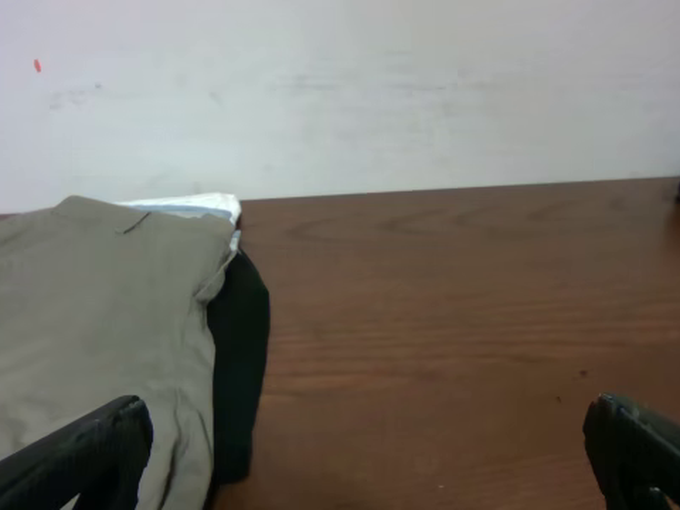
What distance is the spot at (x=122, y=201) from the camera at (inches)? It's roughly 23.1 in from the lens.
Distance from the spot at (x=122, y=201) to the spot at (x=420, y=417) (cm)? Straight line: 46.1 cm.
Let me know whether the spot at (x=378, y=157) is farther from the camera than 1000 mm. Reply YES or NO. NO
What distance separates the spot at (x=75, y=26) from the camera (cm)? Estimated at 48.8 cm.
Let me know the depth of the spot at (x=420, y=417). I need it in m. It's roughly 0.305 m from the lens.
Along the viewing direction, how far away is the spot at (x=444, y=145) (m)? Estimated at 0.624 m.
